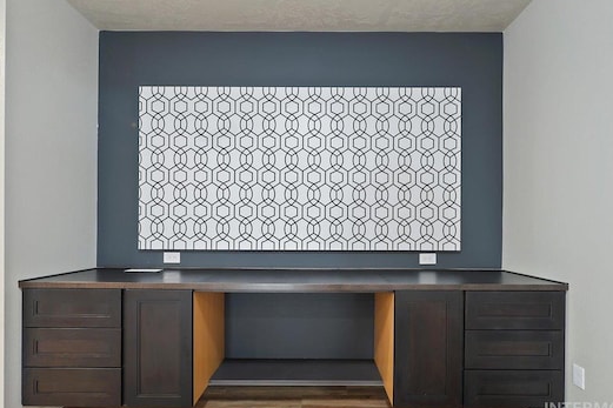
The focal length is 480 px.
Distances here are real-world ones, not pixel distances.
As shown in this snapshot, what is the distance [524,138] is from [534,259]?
2.67 feet

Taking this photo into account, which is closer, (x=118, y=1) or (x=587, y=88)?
(x=587, y=88)

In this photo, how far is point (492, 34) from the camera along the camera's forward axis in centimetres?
360

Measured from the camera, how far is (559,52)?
277 centimetres

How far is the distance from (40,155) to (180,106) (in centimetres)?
105

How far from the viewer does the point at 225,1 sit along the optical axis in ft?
10.3

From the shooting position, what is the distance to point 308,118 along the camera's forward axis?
141 inches

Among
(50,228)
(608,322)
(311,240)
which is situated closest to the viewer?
(608,322)

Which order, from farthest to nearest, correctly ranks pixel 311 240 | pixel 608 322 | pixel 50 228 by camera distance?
pixel 311 240 > pixel 50 228 > pixel 608 322

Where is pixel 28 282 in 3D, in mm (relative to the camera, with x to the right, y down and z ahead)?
(-1515, 432, 2639)

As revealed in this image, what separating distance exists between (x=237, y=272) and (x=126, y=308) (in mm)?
869

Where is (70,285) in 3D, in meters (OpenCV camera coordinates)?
(-1.30, 0.45, 2.66)

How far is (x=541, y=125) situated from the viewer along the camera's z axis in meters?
2.97

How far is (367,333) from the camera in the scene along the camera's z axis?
3.57m

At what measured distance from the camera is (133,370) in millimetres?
2652

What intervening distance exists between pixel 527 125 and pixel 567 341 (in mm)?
1393

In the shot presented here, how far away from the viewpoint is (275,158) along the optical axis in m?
3.57

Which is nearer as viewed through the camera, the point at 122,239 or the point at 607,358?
the point at 607,358

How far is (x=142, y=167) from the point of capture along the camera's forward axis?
11.7ft

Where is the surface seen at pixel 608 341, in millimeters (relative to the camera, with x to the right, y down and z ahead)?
(1433, 653, 2242)

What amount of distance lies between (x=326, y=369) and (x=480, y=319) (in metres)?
1.27

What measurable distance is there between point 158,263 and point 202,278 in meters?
0.78

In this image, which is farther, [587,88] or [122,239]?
[122,239]
